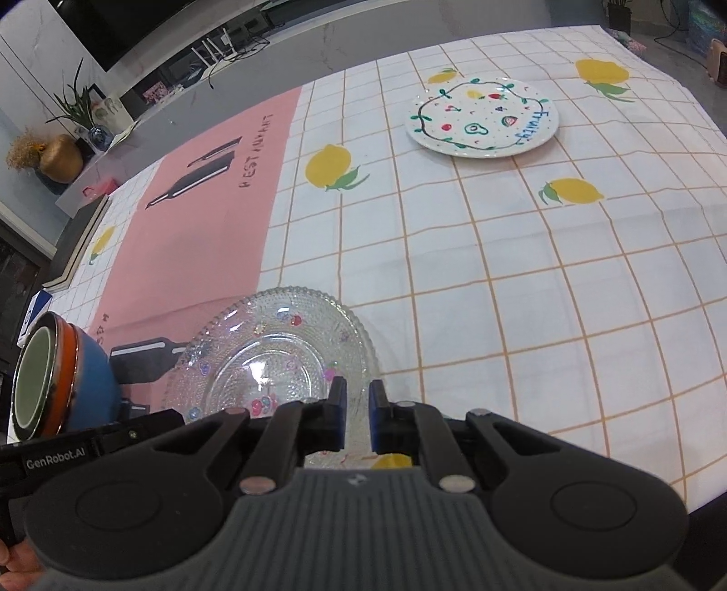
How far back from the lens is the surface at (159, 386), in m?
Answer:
approx. 0.260 m
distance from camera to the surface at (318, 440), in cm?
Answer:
approx. 9.3 cm
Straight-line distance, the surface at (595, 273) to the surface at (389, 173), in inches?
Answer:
approx. 7.3 in
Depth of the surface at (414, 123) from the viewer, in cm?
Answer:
approx. 28.5 cm
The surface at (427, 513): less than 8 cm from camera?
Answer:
yes
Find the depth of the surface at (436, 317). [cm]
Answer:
approx. 20.4 cm
